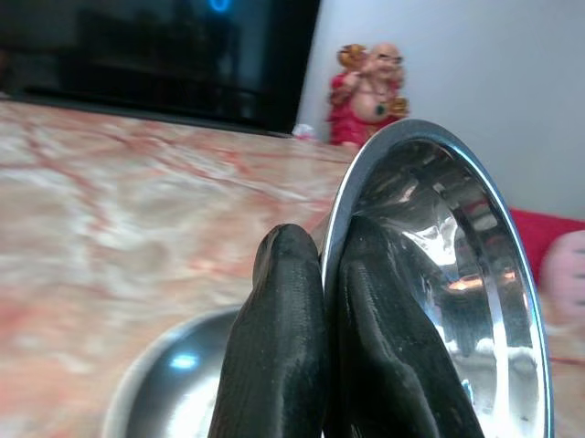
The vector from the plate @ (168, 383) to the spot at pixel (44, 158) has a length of 47.7 centimeters.
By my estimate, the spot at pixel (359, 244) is 8.1 centimeters from the camera.
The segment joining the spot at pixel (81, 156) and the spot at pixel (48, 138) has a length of 10.4 centimeters.
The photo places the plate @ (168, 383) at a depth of 23.1 centimeters.
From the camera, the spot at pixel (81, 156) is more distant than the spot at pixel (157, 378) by 35.5 centimeters.
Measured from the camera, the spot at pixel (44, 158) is 55.1 centimeters away.
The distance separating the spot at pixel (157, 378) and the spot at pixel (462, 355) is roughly 17.5 centimeters.
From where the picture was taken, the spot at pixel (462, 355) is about 16.7 centimeters away.
